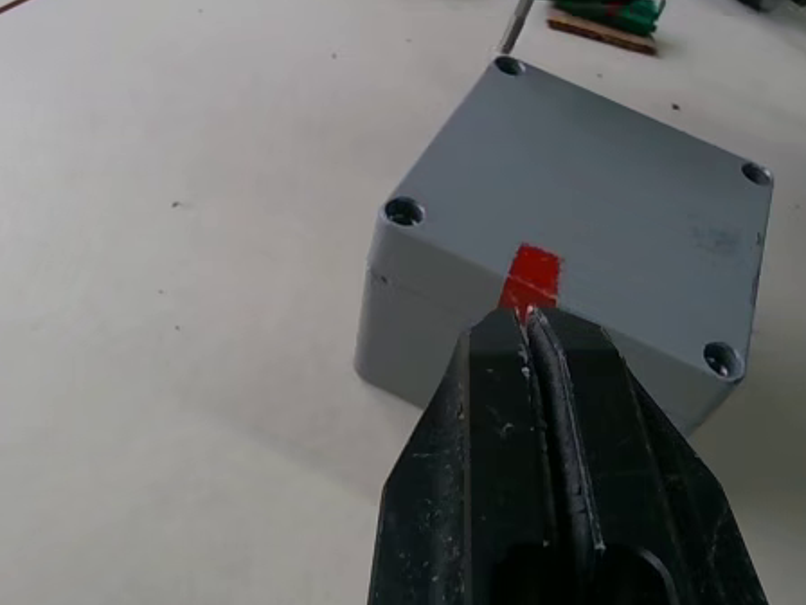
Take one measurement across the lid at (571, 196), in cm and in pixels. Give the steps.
Real span ≈ 7.6 cm
Opposite edges: (436, 137), (758, 280)
Apparent span = √((758 - 436)² + (280 - 137)²) = 352 px
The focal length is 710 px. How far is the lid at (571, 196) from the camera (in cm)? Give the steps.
Depth = focal length × real span / apparent span = 710 × 7.6 / 352 = 15.3 cm
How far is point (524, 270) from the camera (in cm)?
13.8
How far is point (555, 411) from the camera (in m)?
0.071
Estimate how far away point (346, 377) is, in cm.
17.6
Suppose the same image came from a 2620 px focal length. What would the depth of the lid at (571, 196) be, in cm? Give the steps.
Depth = focal length × real span / apparent span = 2620 × 7.6 / 352 = 56.6 cm
